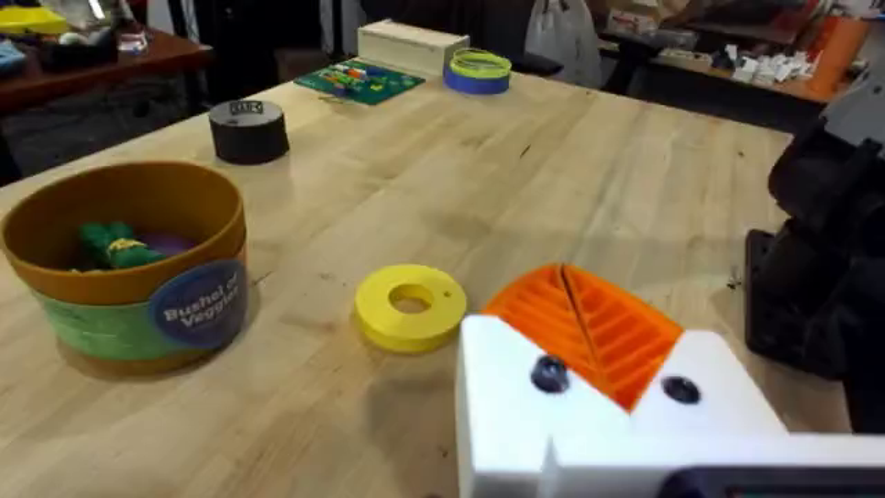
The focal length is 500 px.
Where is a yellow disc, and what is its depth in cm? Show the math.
Location: (407, 332)
Opposite edges: (356, 308), (465, 308)
Size in the image = 465 − 356 = 109 px
True size ≈ 8.4 cm
Distance = focal length × true size ÷ size in the image = 500 × 8.4 ÷ 109 = 38.5 cm
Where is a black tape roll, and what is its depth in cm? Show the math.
Location: (246, 122)
Opposite edges: (213, 137), (284, 126)
Size in the image = √((284 − 213)² + (137 − 126)²) = 72 px
True size ≈ 8.0 cm
Distance = focal length × true size ÷ size in the image = 500 × 8.0 ÷ 72 = 55.6 cm
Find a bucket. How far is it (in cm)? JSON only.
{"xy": [145, 317], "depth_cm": 29.6}
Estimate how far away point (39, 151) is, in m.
2.385
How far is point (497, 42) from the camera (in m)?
1.548
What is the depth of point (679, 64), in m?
1.804
